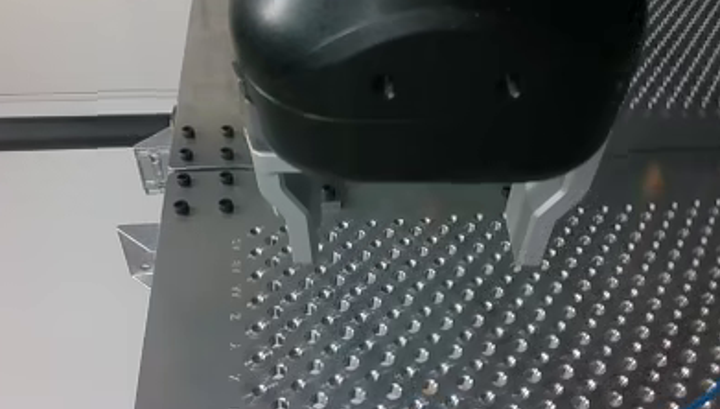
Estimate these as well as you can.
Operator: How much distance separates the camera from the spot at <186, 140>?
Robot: Approximately 44.9 centimeters
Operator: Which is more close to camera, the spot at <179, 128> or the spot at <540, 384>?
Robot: The spot at <540, 384>
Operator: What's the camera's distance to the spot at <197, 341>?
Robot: Approximately 31.4 centimeters
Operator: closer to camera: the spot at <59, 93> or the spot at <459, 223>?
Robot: The spot at <459, 223>
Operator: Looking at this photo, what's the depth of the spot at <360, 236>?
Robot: Approximately 38.7 centimeters
